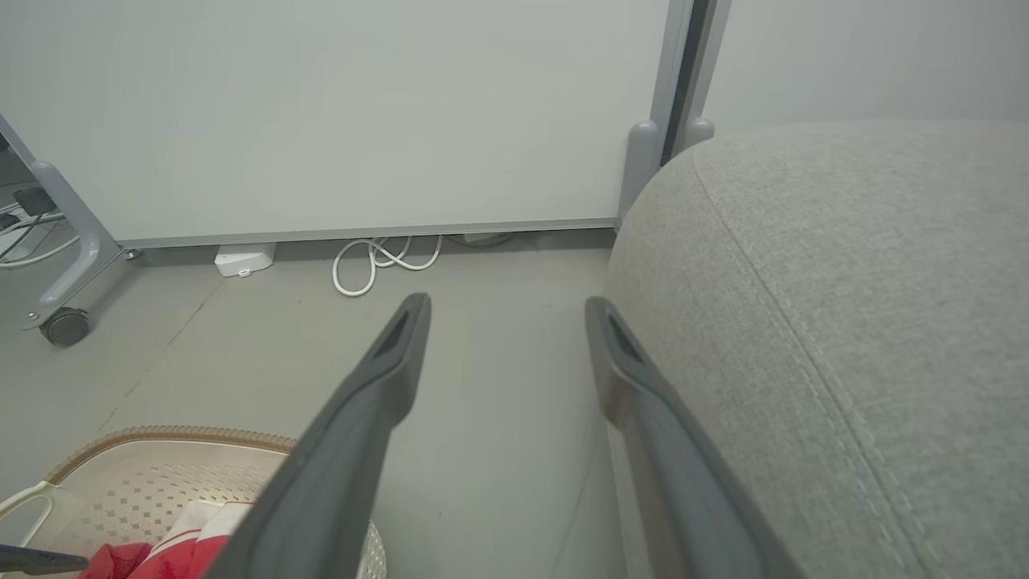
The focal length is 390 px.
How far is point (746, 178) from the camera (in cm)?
23.2
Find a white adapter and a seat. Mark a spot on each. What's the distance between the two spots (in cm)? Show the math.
White adapter: at (243, 258), depth ≈ 72.8 cm
Seat: at (845, 281), depth ≈ 15.7 cm
Difference across the image ≈ 64.1 cm
Depth difference = 72.8 - 15.7 = 57.1 cm
Straight-line distance = √(difference across the image² + depth difference²) = √(64.1² + 57.1²) = 85.8 cm
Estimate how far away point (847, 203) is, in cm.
18.8
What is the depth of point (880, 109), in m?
0.537
